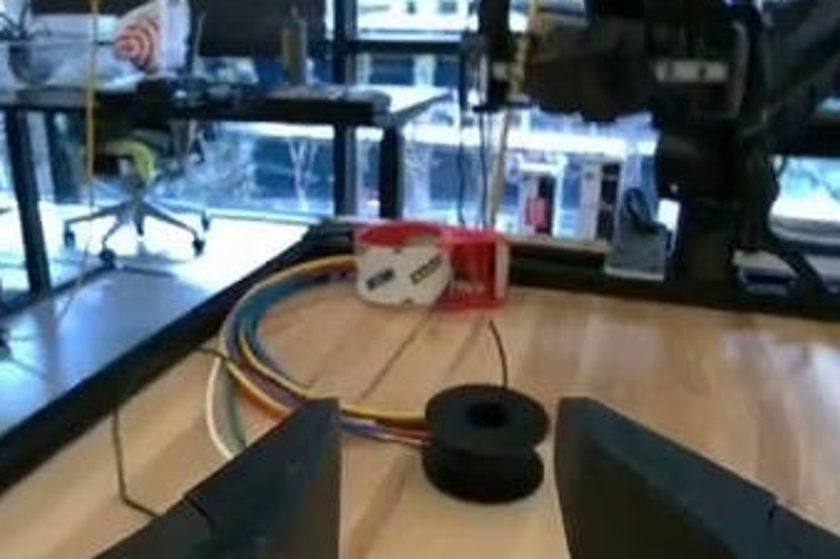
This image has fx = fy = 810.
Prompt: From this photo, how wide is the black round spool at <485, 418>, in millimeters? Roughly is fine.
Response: ~55 millimetres.

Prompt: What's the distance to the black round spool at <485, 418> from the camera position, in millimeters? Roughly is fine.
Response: ~449 millimetres.

